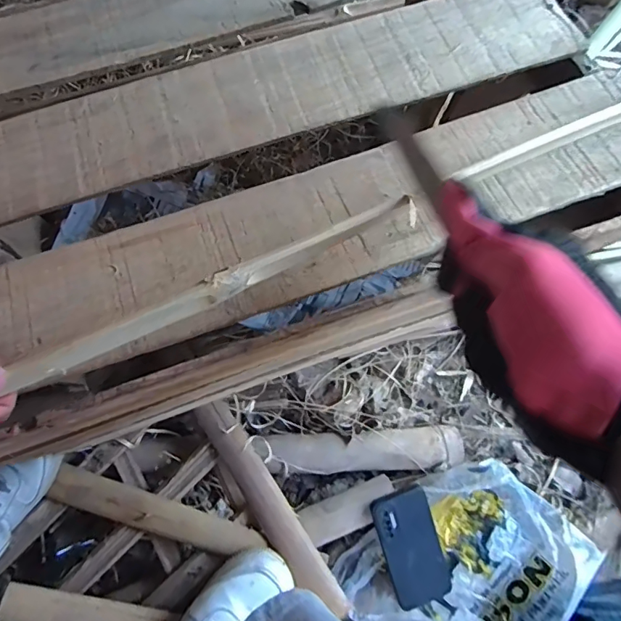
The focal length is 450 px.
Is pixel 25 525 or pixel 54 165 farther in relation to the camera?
pixel 25 525

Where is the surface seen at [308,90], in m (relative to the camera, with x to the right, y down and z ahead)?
(-0.002, -0.180, 0.343)

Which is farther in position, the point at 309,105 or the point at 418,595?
the point at 418,595

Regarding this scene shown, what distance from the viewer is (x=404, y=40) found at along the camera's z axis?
0.359 metres

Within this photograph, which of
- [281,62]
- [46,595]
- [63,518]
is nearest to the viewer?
[281,62]

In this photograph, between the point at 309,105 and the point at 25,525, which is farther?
the point at 25,525

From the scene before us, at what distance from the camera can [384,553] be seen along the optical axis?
0.676 metres

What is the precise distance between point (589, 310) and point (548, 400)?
0.044m

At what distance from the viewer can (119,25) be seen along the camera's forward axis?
0.346 meters

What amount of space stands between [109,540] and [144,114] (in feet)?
1.766

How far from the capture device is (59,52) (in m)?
0.334

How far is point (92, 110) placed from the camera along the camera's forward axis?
32.5 centimetres

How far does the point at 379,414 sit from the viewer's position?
2.345ft

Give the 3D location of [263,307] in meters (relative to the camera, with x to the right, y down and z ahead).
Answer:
(-0.034, -0.005, 0.305)

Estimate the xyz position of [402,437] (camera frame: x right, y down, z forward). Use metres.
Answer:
(0.124, 0.171, 0.700)

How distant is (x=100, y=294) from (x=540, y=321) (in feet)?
0.851

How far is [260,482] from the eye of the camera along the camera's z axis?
619 millimetres

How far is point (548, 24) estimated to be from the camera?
0.373 meters

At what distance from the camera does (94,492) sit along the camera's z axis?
1.984 feet

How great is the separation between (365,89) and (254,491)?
502mm

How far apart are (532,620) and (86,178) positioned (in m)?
0.758

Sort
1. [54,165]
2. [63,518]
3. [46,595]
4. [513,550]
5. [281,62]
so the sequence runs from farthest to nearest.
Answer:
1. [513,550]
2. [63,518]
3. [46,595]
4. [281,62]
5. [54,165]

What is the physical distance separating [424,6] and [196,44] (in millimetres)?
202
